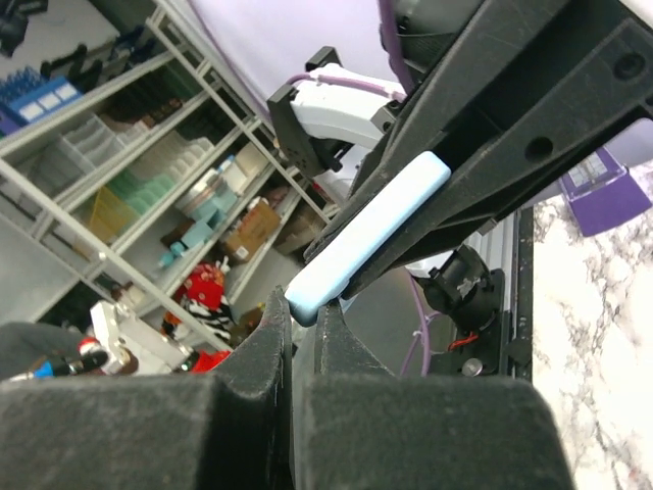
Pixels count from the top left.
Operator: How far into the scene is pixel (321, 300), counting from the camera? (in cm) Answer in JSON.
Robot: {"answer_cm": 12.3}
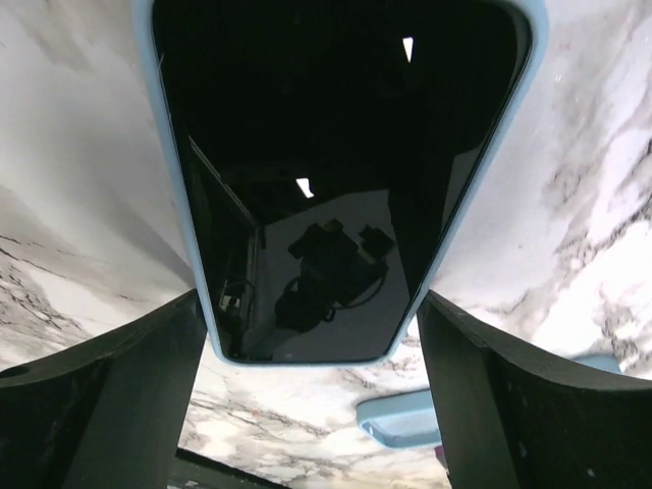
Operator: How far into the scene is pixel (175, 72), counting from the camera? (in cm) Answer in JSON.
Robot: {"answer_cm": 7.6}
